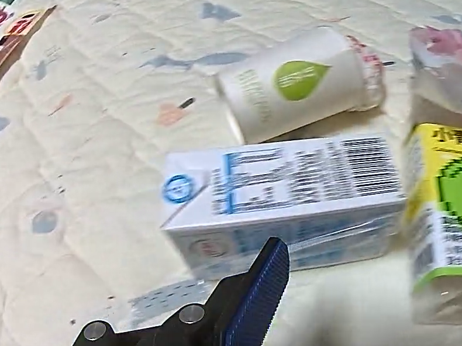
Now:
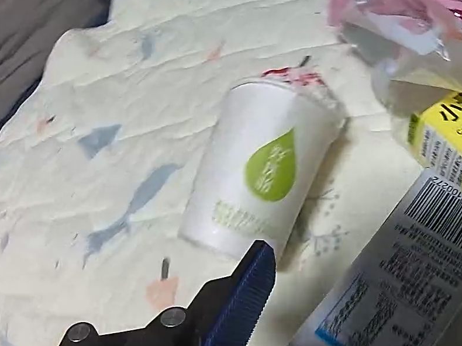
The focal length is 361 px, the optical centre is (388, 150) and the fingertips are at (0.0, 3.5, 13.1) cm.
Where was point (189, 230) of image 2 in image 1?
[222, 73]
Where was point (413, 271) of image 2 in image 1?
[312, 171]
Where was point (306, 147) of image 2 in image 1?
[331, 86]
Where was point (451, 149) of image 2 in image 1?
[421, 157]
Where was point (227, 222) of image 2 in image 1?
[245, 83]
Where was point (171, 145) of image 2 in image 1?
[259, 47]
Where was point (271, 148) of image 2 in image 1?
[306, 66]
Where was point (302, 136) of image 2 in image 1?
[333, 77]
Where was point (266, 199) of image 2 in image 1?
[280, 91]
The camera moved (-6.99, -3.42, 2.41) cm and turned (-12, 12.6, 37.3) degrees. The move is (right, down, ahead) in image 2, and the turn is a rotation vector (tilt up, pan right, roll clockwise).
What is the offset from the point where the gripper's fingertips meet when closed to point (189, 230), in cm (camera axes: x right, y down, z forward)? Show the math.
In image 1: (222, 73)
Lens distortion: large, but it mostly cancels out here
Without the rotation = (222, 73) rotated by (12, -12.6, -37.3) degrees = (67, 148)
Parallax in x = 67 − 189 = -122 px
Pixels from centre = 67 − 388 = -321 px
Depth = (focal length × move right − pixels from centre × move ahead) / parallax = (361 × (-6.99) − (-321) × 2.41) / (-122) = (-2523.39 − (-773.61)) / (-122) = -1749.78 / (-122) = 14.3 cm
Right of the camera ≈ -9.0 cm
Down from the camera ≈ 3.6 cm
Offset = (right, down, depth) − fingertips = (-9.0, 3.6, 14.3) − (0.0, 3.5, 13.1) = (-9.0, 0.1, 1.2) cm
Between the fingers? no
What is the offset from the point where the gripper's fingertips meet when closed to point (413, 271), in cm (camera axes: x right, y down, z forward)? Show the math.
In image 1: (312, 171)
Lens distortion: small
Without the rotation = (312, 171) rotated by (12, -12.6, -37.3) degrees = (236, 170)
Parallax in x = 236 − 413 = -177 px
Pixels from centre = 236 − 388 = -152 px
Depth = (focal length × move right − pixels from centre × move ahead) / parallax = (361 × (-6.99) − (-152) × 2.41) / (-177) = (-2523.39 − (-366.32)) / (-177) = -2157.07 / (-177) = 12.2 cm
Right of the camera ≈ 0.9 cm
Down from the camera ≈ 4.2 cm
Offset = (right, down, depth) − fingertips = (0.9, 4.2, 12.2) − (0.0, 3.5, 13.1) = (0.9, 0.7, -0.9) cm
Between the fingers? yes
